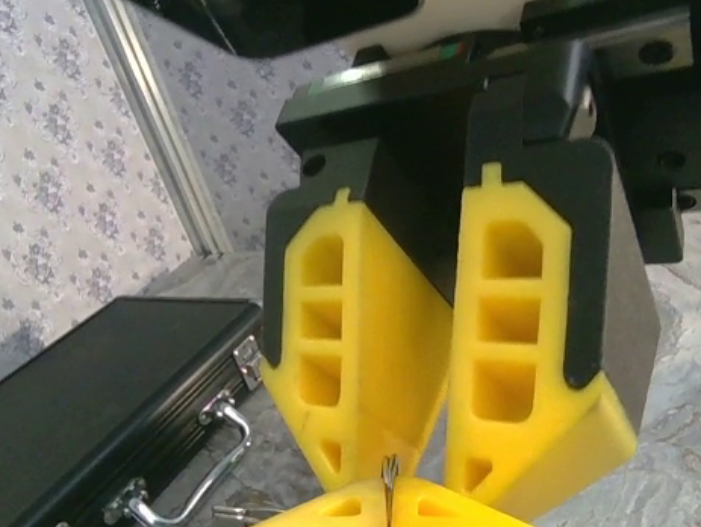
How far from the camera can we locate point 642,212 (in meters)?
0.132

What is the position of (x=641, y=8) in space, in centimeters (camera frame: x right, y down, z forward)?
(5.1, -4.5, 10.4)

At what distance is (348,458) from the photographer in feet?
0.359

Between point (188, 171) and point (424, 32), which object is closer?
point (424, 32)

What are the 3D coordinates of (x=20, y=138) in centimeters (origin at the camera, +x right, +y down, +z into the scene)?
(-37.5, -14.1, 69.5)

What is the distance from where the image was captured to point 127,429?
40.4 centimetres

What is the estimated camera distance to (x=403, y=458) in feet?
0.405

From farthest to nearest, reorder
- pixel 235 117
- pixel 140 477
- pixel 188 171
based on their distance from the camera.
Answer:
pixel 188 171 → pixel 235 117 → pixel 140 477

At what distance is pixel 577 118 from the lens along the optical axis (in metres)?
0.099

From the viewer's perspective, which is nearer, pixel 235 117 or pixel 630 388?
pixel 630 388

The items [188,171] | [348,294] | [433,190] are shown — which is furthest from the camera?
[188,171]

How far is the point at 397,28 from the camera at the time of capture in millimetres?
133

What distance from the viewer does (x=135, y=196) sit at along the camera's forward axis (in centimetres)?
83.6

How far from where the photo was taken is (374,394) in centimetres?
11.5

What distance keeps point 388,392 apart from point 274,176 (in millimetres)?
756

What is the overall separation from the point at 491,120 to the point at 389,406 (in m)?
0.059

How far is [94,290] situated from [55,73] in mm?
267

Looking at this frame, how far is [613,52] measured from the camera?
0.109 m

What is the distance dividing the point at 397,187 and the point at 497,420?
0.056 meters

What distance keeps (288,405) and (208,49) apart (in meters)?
0.760

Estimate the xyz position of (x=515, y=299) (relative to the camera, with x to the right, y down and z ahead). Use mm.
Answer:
(27, 6, 96)

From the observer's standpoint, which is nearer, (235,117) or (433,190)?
(433,190)

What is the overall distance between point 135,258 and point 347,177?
759 mm
